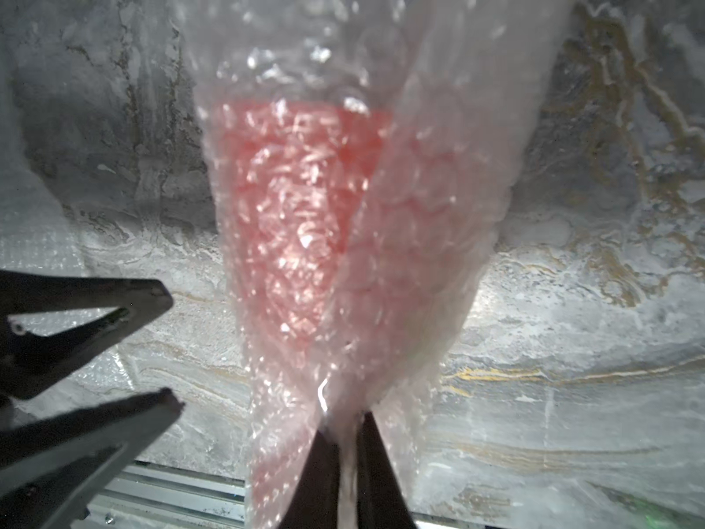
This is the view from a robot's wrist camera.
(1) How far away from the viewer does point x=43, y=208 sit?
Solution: Approximately 21.5 centimetres.
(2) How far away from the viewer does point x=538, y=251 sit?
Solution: Approximately 13.6 centimetres.
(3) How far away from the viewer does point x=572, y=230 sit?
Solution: Approximately 13.0 centimetres.
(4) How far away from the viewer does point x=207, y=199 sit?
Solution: Approximately 17.7 centimetres.
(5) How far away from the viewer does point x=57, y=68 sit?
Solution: Approximately 17.8 centimetres.
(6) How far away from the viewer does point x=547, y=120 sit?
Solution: Approximately 12.1 centimetres.
